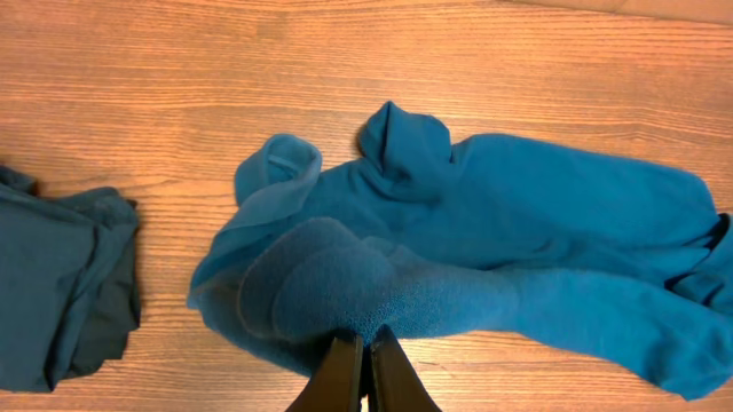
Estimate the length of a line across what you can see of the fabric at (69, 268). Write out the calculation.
True span: about 16.9 cm
Edges: (69, 197), (69, 377)
Span in the image = 377 - 197 = 180 px
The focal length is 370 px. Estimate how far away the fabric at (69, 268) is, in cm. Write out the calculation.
Distance = focal length * true span / span in the image = 370 * 16.9 / 180 = 34.7 cm
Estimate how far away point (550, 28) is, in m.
0.48
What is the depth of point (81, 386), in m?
0.37
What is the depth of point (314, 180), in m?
0.39
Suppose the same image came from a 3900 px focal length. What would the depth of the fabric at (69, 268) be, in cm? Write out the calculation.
Distance = focal length * true span / span in the image = 3900 * 16.9 / 180 = 366.2 cm
